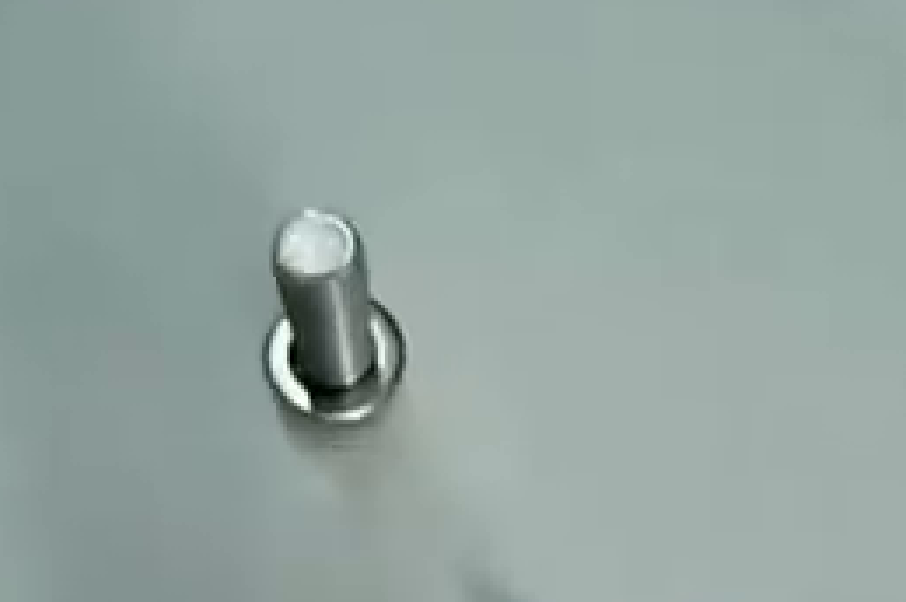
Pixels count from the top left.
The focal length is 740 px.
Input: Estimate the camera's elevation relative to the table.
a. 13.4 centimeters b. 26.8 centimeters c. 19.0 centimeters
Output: c.
